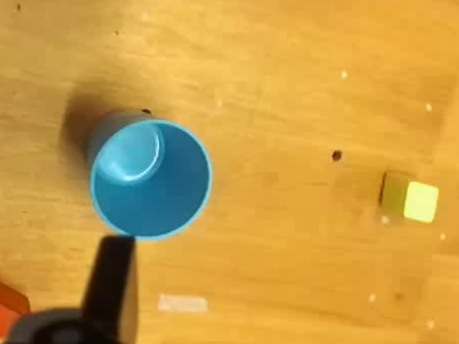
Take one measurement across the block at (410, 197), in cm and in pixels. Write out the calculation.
Physical span ≈ 4.4 cm
Edges: (382, 190), (435, 204)
Span in pixels = √((435 − 382)² + (204 − 190)²) = 55 px
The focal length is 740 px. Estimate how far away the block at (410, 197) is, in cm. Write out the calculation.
Distance from the camera = focal length × physical span / span in pixels = 740 × 4.4 / 55 = 59.2 cm
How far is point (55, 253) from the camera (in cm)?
54.1
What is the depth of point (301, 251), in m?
0.60
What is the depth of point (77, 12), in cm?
49.6
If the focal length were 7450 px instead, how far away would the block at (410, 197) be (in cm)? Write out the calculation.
Distance from the camera = focal length × physical span / span in pixels = 7450 × 4.4 / 55 = 596.0 cm
